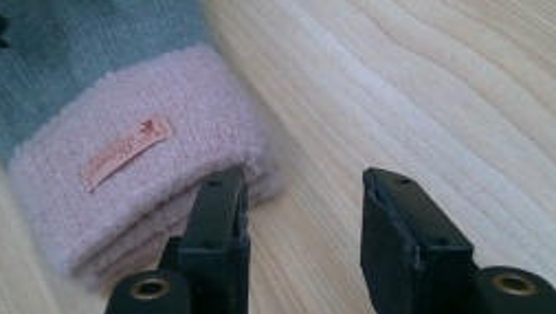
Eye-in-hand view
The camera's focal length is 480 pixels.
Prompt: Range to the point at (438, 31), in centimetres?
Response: Looks like 19.0 cm.

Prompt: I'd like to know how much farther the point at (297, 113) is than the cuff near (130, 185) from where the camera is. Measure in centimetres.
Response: Estimated 4.2 cm.

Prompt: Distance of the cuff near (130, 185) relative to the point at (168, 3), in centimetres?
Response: Straight line: 9.6 cm.

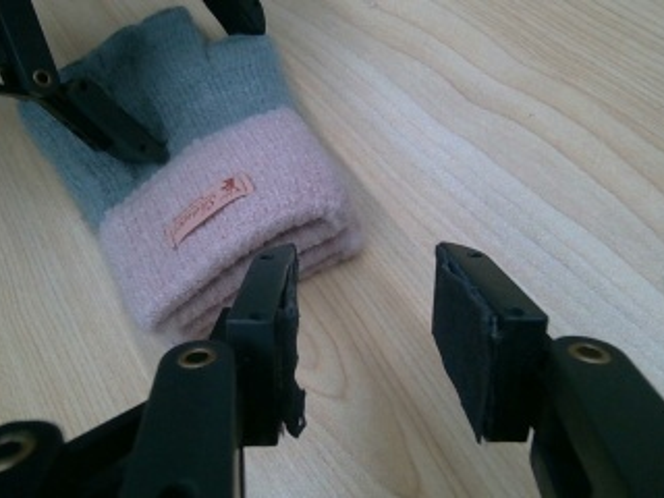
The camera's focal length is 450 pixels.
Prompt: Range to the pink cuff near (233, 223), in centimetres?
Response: Looks like 14.1 cm.

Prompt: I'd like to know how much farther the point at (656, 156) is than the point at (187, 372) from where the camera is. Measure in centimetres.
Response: Estimated 9.4 cm.

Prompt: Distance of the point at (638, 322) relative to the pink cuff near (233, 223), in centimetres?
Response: Straight line: 12.9 cm.

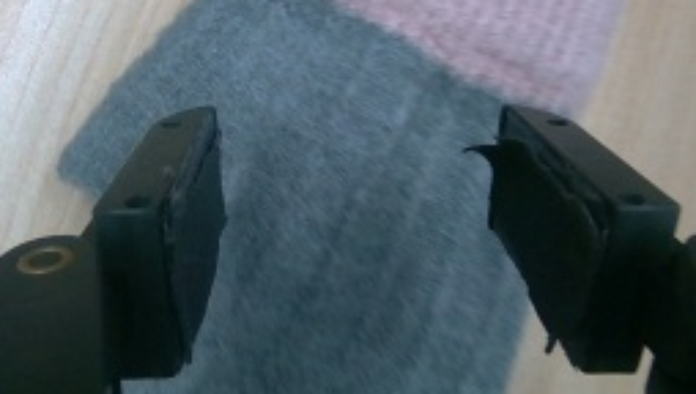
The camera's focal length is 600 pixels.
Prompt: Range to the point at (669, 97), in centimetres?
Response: Looks like 16.7 cm.

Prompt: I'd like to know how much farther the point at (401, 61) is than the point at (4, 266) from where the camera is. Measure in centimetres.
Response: Estimated 7.5 cm.

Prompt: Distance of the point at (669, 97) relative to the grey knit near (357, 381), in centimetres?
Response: Straight line: 11.6 cm.

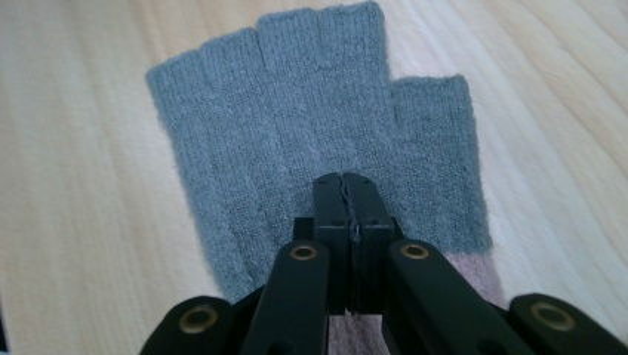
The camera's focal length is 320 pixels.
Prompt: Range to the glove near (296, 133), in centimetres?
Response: Looks like 10.0 cm.

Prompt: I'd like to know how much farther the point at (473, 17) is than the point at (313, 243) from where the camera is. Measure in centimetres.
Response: Estimated 4.8 cm.

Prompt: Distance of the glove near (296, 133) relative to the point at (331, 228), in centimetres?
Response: Straight line: 3.6 cm.

